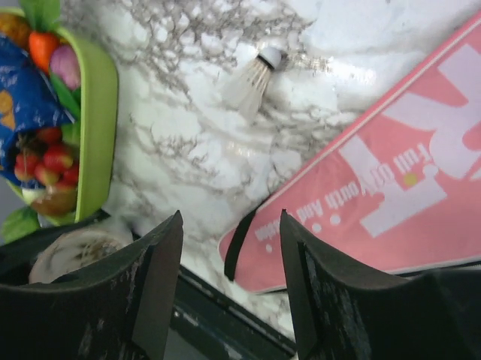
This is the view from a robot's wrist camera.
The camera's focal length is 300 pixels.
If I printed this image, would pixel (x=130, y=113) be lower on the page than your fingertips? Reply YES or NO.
NO.
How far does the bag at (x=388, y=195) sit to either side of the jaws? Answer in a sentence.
The horizontal offset in the image from the tool tip to the bag at (x=388, y=195) is 6.1 in to the right.
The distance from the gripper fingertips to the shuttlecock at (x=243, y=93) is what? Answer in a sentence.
Measured at the fingertips, my distance to the shuttlecock at (x=243, y=93) is 8.8 in.
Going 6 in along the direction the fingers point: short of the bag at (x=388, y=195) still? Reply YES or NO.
NO.
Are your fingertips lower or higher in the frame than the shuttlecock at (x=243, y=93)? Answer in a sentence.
In the frame, the fingertips appear lower than the shuttlecock at (x=243, y=93).
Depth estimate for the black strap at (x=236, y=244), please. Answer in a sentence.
The black strap at (x=236, y=244) appears at a camera distance of 16.5 in.
